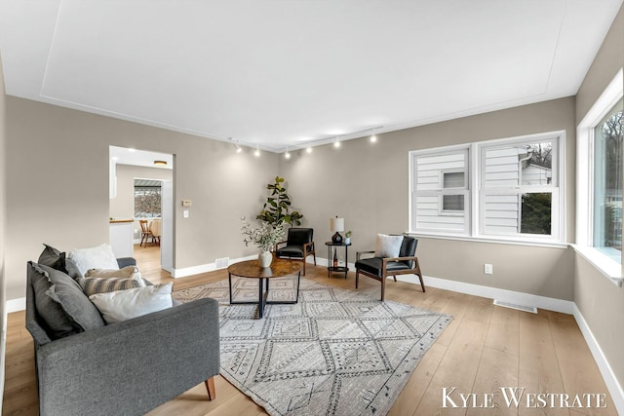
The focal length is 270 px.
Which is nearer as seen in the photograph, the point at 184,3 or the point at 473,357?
the point at 184,3

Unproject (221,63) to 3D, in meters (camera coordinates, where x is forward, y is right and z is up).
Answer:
(2.46, -0.82, 1.32)

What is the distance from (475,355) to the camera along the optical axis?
2271mm

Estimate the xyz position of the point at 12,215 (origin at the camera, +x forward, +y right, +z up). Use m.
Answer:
(3.15, -3.51, -0.09)

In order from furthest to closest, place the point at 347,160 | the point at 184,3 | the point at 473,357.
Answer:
the point at 347,160 → the point at 473,357 → the point at 184,3

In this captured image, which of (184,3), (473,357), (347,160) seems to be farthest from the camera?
(347,160)

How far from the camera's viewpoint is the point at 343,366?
82.7 inches

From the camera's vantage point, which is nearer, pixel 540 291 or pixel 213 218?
pixel 540 291

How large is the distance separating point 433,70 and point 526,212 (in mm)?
2285

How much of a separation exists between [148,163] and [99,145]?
4.28m

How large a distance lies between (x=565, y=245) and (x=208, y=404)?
12.9 ft

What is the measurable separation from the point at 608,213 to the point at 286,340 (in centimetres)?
308

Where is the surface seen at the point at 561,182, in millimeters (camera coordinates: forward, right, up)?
(3158, 2921, 297)

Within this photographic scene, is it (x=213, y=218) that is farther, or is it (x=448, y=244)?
(x=213, y=218)

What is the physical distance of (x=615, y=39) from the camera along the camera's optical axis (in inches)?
72.1

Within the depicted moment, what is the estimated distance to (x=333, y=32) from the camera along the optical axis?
2.02 metres

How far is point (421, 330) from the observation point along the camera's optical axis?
8.80ft

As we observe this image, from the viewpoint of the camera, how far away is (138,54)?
2.30 meters

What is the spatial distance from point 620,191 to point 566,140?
1.26 m

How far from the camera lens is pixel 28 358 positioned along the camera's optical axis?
88.2 inches

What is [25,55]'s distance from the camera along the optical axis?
2332 millimetres

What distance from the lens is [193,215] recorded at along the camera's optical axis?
4801 millimetres

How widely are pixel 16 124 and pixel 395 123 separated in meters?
4.88
